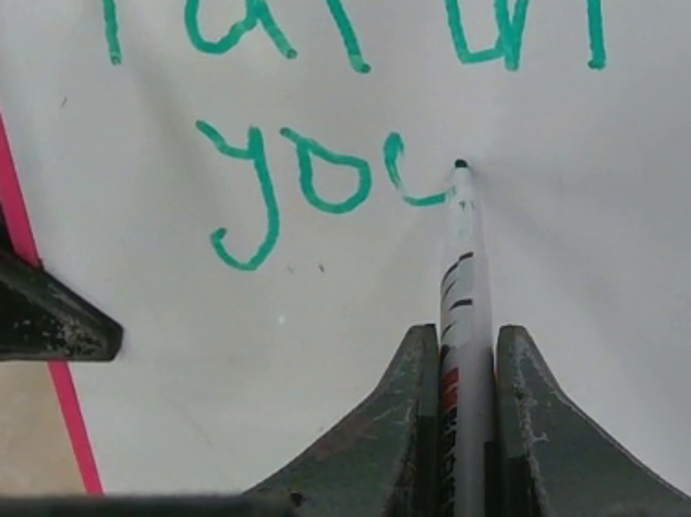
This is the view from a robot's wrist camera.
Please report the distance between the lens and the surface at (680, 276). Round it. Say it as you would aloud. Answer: Eight inches.
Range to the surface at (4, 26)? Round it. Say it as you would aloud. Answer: Eight inches.
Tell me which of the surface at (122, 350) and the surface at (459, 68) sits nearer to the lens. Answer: The surface at (459, 68).
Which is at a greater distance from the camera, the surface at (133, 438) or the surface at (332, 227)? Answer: The surface at (133, 438).
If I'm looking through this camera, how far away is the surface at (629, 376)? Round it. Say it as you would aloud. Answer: Nine inches.
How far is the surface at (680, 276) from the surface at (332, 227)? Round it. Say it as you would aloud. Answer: Four inches.
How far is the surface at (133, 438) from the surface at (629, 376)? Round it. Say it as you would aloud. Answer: Six inches.
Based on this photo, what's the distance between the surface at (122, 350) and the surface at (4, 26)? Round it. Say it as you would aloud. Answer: Four inches.
